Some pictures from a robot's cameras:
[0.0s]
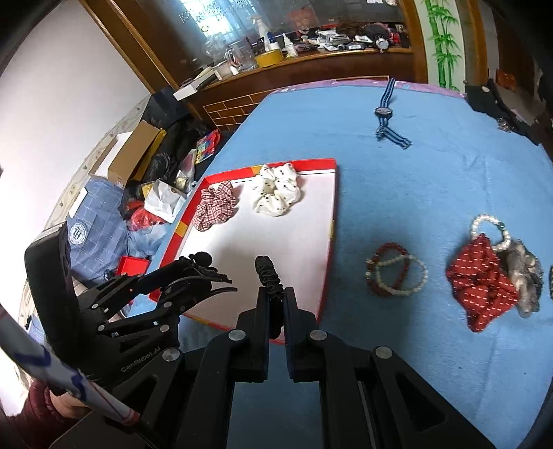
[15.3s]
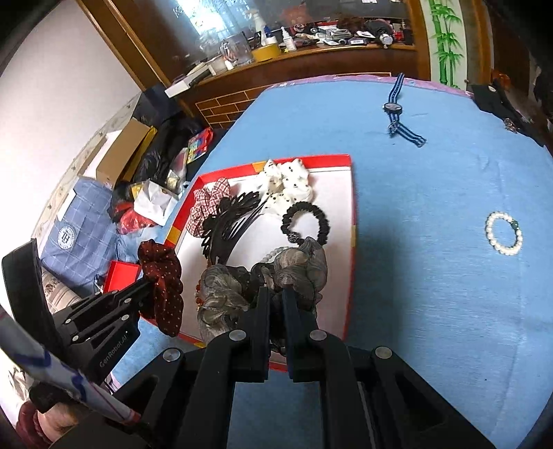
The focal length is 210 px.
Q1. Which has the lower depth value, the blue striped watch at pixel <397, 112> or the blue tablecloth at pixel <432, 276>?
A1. The closer one is the blue tablecloth.

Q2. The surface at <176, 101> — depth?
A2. 982 millimetres from the camera.

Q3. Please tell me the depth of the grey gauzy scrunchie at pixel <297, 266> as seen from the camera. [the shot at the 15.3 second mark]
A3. That's 135 millimetres.

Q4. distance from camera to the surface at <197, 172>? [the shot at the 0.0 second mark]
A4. The depth is 1028 millimetres.

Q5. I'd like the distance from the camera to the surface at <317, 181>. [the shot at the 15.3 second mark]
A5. It's about 282 millimetres away.

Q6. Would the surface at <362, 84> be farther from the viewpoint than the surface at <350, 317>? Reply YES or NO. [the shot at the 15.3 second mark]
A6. YES.

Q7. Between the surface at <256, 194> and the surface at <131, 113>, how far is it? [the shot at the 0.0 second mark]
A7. Close to 1551 millimetres.

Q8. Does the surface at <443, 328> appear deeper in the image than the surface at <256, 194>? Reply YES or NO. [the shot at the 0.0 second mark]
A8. NO.

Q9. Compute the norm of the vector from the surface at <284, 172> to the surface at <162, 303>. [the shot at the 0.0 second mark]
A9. 237 millimetres

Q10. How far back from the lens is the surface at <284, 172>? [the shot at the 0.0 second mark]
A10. 299 millimetres from the camera.

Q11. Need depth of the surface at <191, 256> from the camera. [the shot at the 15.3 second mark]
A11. Somewhere near 298 millimetres.

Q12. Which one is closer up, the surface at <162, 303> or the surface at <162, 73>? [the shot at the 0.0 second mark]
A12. The surface at <162, 303> is the nearer one.

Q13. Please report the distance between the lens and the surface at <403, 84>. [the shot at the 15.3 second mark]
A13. I'd say 362 millimetres.

